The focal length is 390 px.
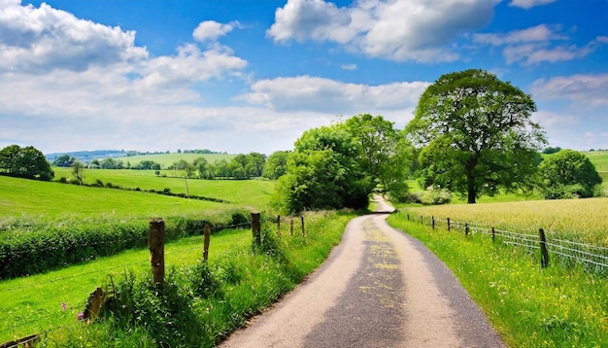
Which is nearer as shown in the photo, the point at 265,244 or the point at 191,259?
the point at 265,244

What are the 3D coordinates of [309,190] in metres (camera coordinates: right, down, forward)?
(0.69, 2.07, 50.41)

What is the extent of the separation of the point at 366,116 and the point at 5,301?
55350 mm

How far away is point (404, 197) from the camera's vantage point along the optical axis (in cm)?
7638

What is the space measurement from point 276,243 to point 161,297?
7.12m

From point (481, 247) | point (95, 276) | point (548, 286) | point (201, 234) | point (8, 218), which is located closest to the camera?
point (548, 286)

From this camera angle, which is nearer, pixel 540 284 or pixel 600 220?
pixel 540 284

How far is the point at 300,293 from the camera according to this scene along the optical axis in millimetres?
11867

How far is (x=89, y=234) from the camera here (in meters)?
29.8

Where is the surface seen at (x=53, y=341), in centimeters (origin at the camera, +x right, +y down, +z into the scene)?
(-367, 246, 574)

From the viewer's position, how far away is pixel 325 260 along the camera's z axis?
721 inches

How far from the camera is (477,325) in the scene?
337 inches

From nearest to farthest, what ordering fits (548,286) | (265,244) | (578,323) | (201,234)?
(578,323) → (548,286) → (265,244) → (201,234)

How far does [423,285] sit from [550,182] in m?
79.2

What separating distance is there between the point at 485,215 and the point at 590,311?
59.2 ft

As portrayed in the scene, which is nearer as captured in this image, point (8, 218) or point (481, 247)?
point (481, 247)

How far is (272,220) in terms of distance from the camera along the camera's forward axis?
148ft

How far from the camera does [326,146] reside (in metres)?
56.6

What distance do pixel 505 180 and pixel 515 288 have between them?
40351 millimetres

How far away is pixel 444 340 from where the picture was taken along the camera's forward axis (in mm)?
7676

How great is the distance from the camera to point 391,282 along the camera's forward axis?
12914 millimetres

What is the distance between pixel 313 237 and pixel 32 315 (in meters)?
13.3

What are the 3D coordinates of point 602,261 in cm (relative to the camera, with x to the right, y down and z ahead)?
(829, 241, 1086)
